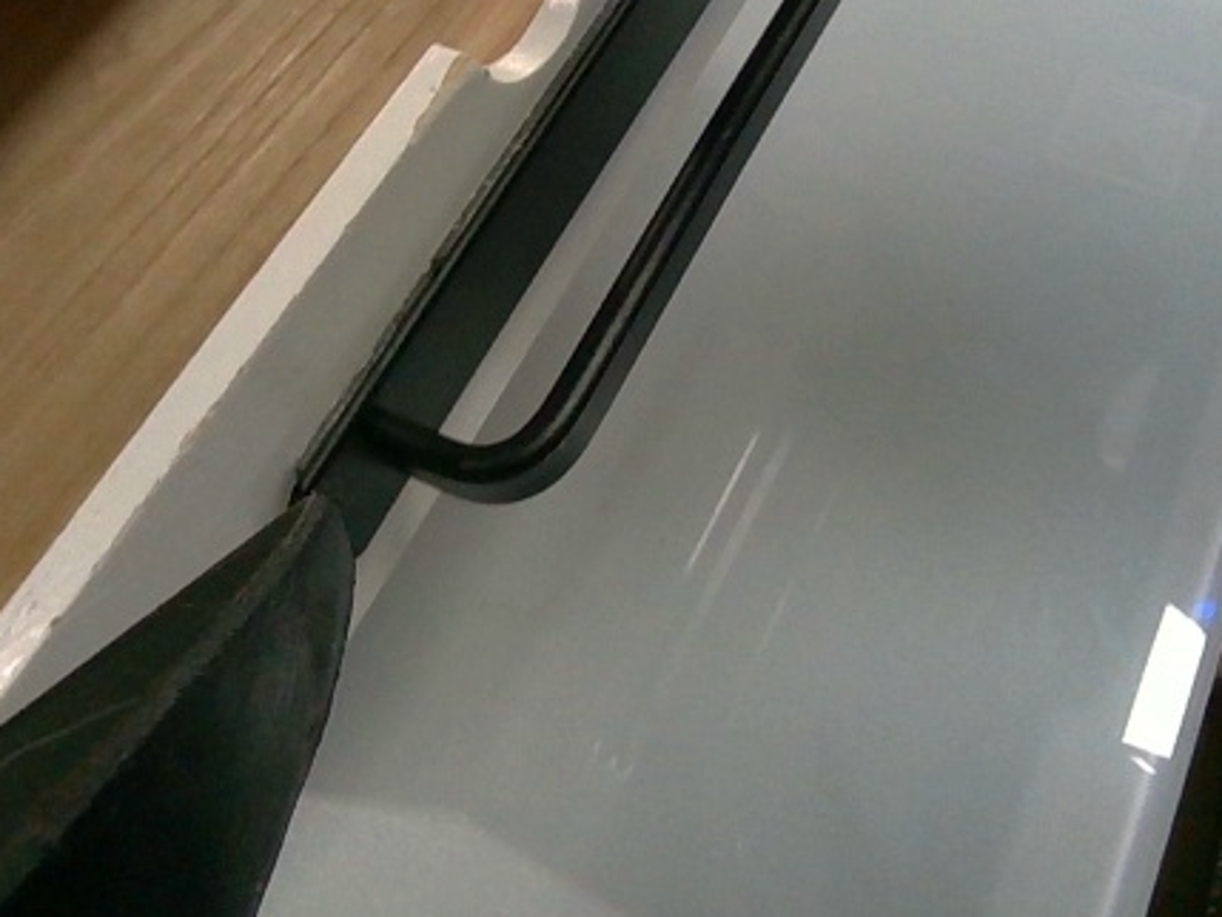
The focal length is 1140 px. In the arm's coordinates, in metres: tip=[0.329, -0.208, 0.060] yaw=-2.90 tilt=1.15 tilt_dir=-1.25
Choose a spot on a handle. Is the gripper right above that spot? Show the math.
Handle: pixel (505, 471)
Spot straight below the gripper: (865, 915)
Error right in the image ≈ -0.048 m
Error up in the image ≈ 0.042 m
Image right, in the arm's axes = (cos(yaw), sin(yaw)) = (cos(-2.90), sin(-2.90)) = (-0.971, -0.239)
Image up, in the arm's axes = (-sin(yaw), cos(yaw)) = (0.239, -0.971)
Move = error right · image right + error up · image up = -0.048 · (-0.971, -0.239) + 0.042 · (0.239, -0.971) = (0.057, -0.029) m
New position = tip + move = (0.329, -0.208) + (0.057, -0.029) = (0.386, -0.237) m
Distance to move = √(0.057² + (-0.029)²) = 0.064 m
Lined up (within 0.02 m)? 0.064 ≥ 0.02, so no
